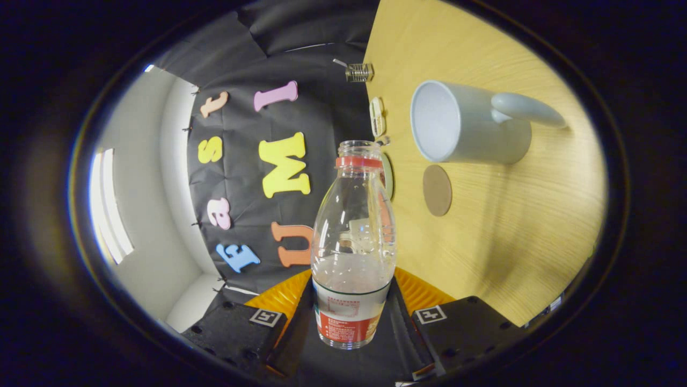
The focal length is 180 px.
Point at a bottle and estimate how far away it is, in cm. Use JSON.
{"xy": [354, 238], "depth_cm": 9.9}
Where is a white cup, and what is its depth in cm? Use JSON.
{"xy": [470, 127], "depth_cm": 8.2}
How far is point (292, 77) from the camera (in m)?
0.72
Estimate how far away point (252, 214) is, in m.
0.94
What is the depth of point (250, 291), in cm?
100.2
